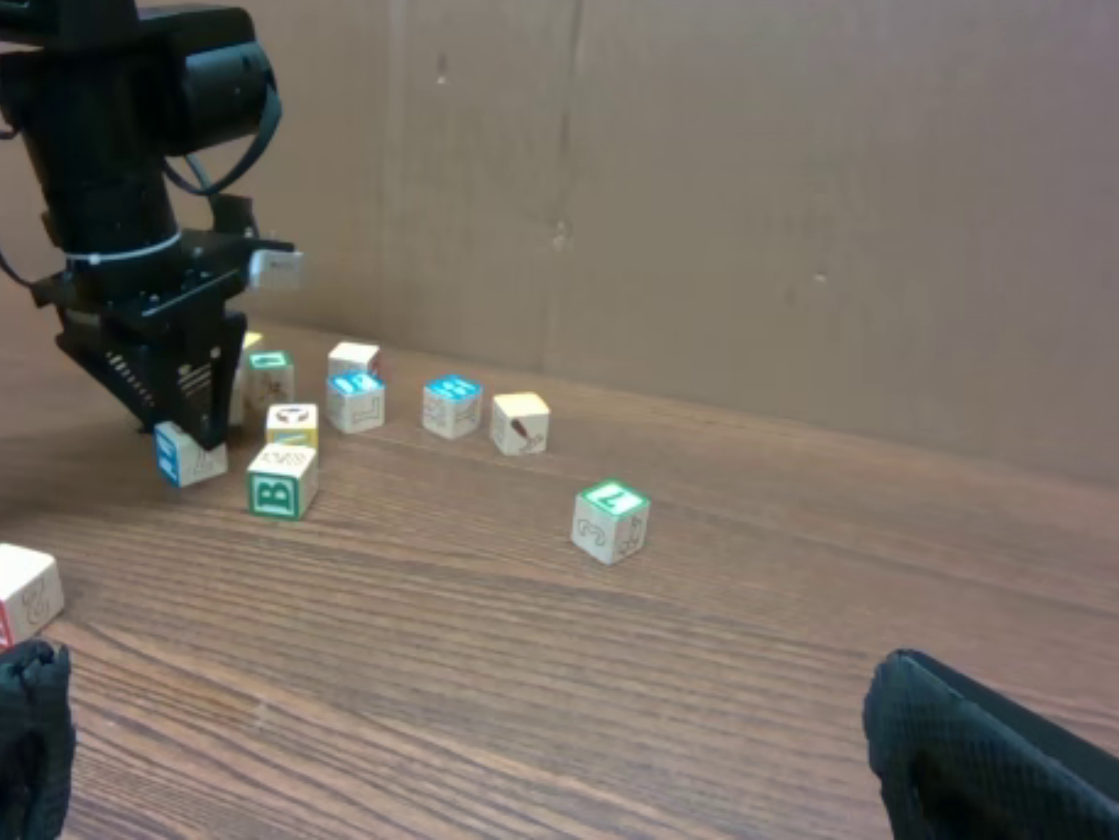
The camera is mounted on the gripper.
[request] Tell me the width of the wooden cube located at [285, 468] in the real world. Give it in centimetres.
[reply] approximately 3.7 cm
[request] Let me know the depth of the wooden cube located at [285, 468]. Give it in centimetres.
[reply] approximately 43.6 cm
